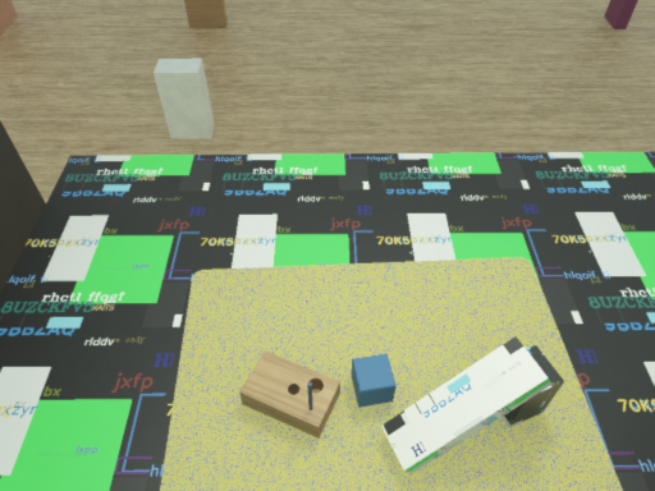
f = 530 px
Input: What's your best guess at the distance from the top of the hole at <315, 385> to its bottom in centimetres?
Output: 2.8
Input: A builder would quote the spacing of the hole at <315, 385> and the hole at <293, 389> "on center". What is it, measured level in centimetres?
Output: 2.5
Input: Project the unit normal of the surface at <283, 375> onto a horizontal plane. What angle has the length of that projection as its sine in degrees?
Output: 0
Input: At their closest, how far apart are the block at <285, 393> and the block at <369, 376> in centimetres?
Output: 1.8
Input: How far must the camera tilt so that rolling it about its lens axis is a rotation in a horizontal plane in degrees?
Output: 42
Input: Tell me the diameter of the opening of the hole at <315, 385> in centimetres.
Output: 1.9
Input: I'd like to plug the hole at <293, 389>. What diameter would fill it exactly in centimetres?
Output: 1.4
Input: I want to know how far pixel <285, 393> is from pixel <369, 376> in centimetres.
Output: 9.7
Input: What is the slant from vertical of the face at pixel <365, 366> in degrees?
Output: 90
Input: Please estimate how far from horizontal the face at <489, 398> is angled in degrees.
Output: 31
